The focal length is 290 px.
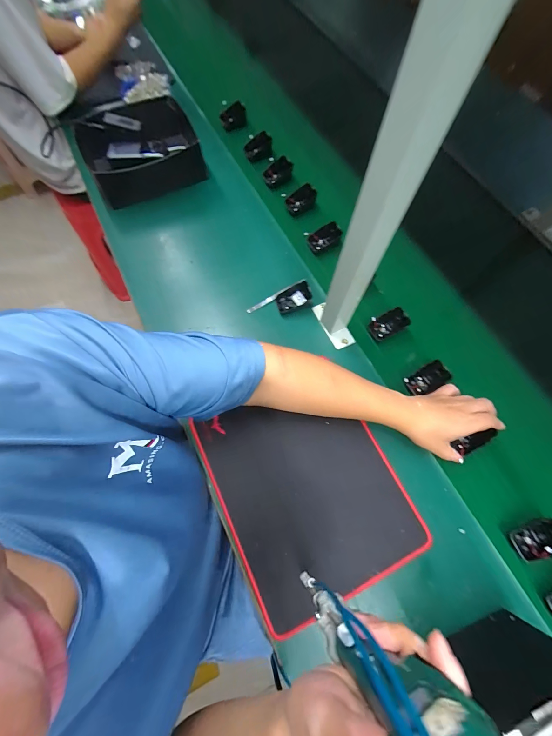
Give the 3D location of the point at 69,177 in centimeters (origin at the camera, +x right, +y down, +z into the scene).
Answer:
(-53.5, -49.4, 75.8)

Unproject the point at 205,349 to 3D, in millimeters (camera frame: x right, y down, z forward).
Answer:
(-80, -21, 334)

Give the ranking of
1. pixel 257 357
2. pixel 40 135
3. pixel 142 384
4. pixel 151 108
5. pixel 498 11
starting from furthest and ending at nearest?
pixel 40 135 > pixel 151 108 > pixel 257 357 > pixel 142 384 > pixel 498 11

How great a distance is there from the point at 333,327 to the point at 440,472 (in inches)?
11.74

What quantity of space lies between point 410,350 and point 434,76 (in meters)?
0.413

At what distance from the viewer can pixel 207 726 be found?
0.285 metres

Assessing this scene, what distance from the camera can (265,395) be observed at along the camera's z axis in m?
0.397

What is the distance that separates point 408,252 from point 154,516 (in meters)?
0.603

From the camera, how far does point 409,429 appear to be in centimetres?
42.4

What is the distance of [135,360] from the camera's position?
277 mm

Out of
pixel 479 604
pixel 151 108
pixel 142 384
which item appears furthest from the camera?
pixel 151 108

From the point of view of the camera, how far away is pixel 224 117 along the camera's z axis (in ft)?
2.189

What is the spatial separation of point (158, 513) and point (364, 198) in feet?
1.265

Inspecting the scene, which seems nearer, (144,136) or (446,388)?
(446,388)

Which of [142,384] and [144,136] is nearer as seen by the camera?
[142,384]

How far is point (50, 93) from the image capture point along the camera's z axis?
0.574m

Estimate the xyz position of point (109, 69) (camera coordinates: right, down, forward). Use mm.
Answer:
(-387, -696, 683)

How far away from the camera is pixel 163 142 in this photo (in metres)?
0.633

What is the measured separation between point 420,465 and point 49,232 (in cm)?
163.1

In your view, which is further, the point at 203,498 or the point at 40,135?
the point at 40,135

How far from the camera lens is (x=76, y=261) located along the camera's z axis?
1325 millimetres

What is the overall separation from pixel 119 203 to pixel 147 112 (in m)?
0.185

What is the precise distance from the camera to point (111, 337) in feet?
0.864
